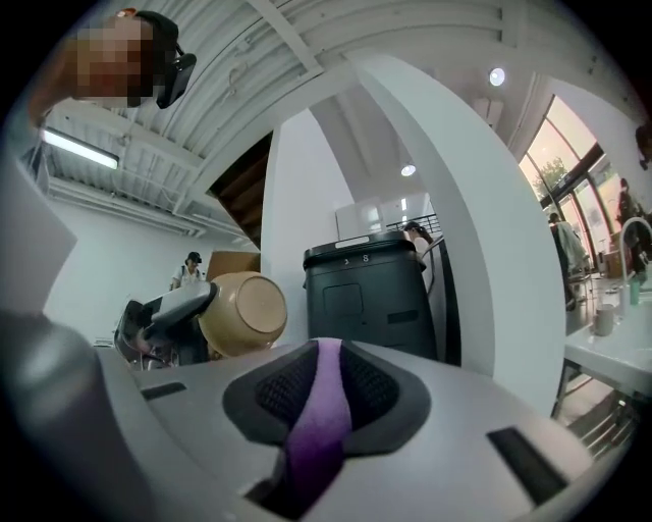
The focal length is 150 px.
**Question:** distance from camera to the bin at (379,297)? A rough figure will do.
**Answer:** About 2 feet.

**Question:** Work out how far the point at (283,170) is from the camera's viewpoint. A rough figure will do.
**Answer:** Looks like 3 feet.

**Question:** Estimate the distance between the camera and the point at (399,178). A rough figure will do.
**Answer:** It's 15 feet away.

**Question:** Quick one: the point at (204,215) or the point at (380,329), which is farther out from the camera?
**Answer:** Looks like the point at (204,215).

